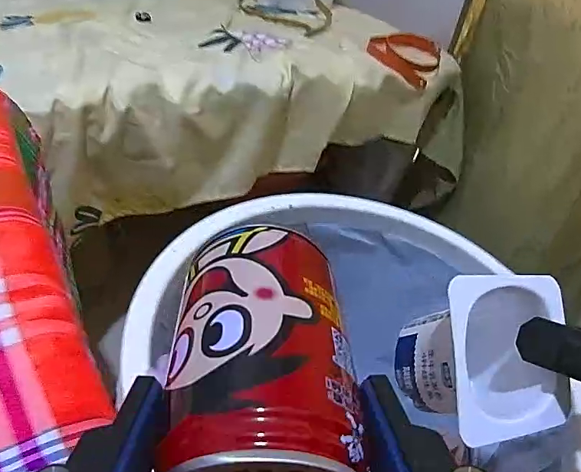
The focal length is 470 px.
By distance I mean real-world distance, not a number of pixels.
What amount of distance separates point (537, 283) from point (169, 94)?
0.512m

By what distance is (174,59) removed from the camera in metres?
0.621

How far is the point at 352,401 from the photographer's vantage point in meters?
0.101

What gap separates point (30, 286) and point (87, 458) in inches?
5.63

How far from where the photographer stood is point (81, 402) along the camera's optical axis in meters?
0.157

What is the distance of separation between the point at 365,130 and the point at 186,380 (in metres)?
0.784

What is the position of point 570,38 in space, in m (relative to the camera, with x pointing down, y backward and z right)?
(-0.380, -0.726, 0.535)

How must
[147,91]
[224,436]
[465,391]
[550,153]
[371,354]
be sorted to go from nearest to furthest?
[224,436] → [465,391] → [371,354] → [147,91] → [550,153]

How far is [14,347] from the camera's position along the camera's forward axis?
0.540ft

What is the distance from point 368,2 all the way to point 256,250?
1.146m

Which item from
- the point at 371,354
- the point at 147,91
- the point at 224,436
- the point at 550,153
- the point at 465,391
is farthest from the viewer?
the point at 550,153

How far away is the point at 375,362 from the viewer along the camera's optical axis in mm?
320

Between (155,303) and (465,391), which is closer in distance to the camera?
(465,391)

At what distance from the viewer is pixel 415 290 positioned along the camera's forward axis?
0.306 meters

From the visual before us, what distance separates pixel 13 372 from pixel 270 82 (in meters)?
0.577

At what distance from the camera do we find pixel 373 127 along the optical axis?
0.840m

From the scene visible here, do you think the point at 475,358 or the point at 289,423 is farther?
the point at 475,358

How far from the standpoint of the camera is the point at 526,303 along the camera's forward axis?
17.4 centimetres

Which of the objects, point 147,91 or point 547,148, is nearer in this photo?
point 147,91

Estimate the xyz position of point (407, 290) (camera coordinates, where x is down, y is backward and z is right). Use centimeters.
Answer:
(3.6, -30.8, 7.8)

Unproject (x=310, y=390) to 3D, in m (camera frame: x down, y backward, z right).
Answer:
(0.032, -0.094, 0.004)

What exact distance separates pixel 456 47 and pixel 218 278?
104.6cm

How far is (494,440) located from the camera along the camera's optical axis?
5.84 inches
